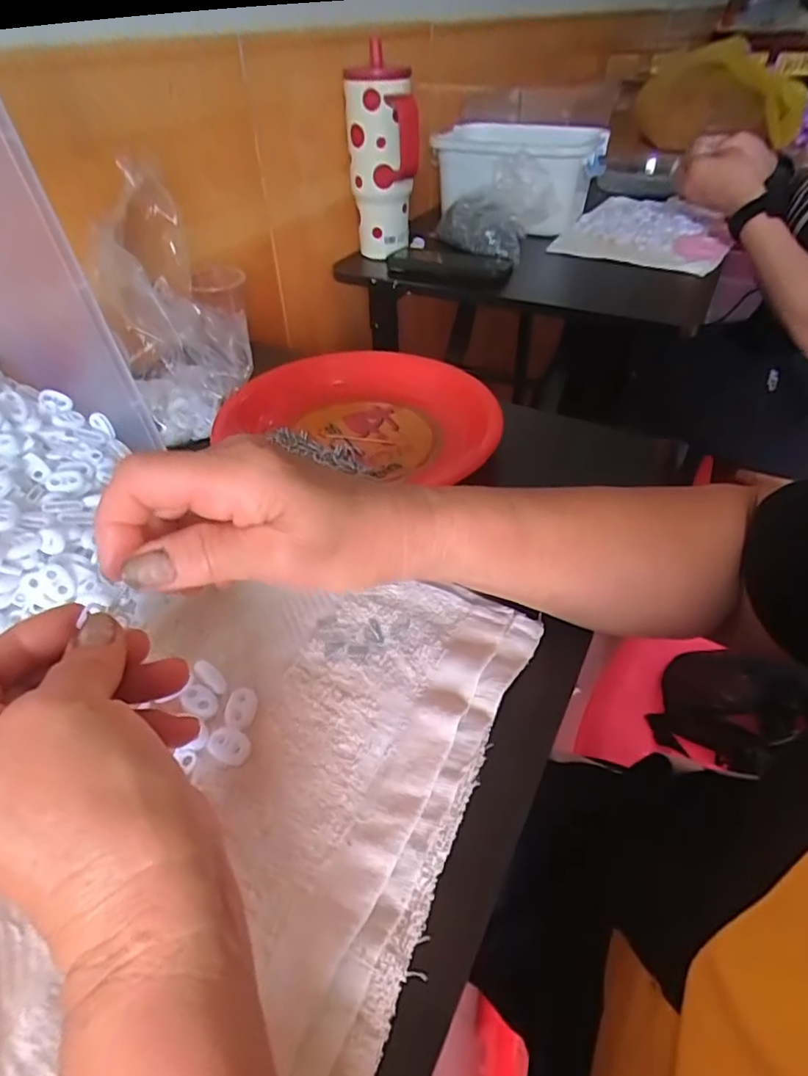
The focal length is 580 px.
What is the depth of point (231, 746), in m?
0.277
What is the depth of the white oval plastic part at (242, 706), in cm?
29.2
